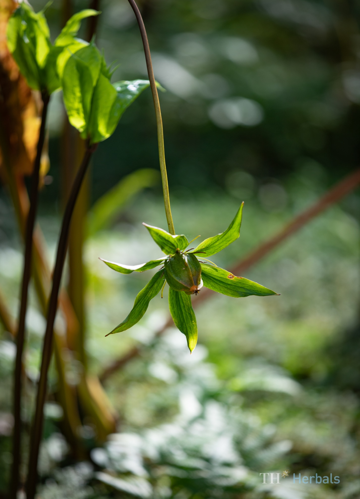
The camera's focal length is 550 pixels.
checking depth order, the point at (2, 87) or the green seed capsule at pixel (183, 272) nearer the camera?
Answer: The green seed capsule at pixel (183, 272), by the look of it.
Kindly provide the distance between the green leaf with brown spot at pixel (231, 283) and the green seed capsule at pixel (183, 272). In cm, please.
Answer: That's roughly 2.6 centimeters.
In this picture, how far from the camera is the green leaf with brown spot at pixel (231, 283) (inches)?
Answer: 9.9 inches.
